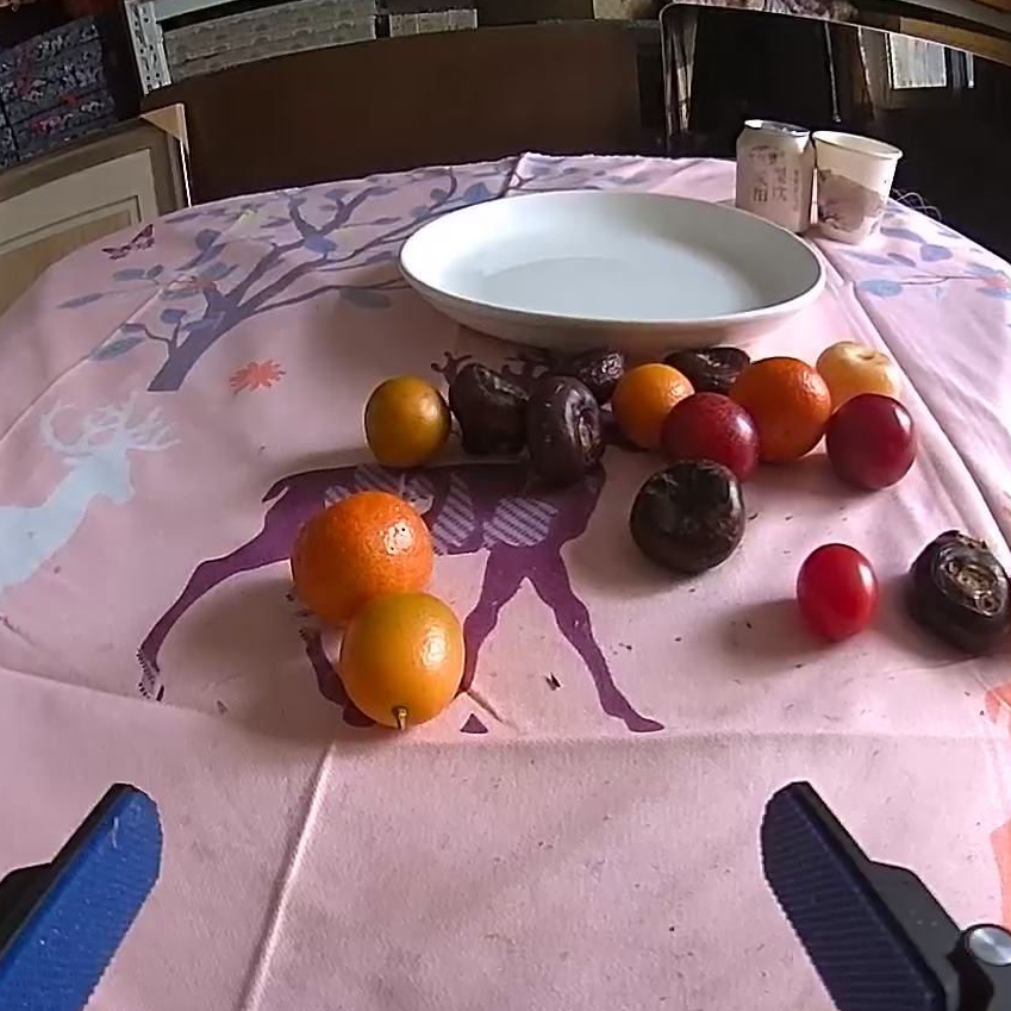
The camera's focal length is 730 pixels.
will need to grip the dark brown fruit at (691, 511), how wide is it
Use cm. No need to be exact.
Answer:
4 centimeters.
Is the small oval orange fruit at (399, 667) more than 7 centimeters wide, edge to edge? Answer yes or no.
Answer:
No.
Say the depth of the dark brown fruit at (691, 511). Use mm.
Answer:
240 millimeters.
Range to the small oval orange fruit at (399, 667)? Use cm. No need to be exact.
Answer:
20 centimeters.
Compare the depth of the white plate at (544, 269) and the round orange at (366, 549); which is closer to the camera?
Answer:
The round orange.
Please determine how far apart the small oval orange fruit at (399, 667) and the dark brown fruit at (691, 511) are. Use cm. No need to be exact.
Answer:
11 centimeters.
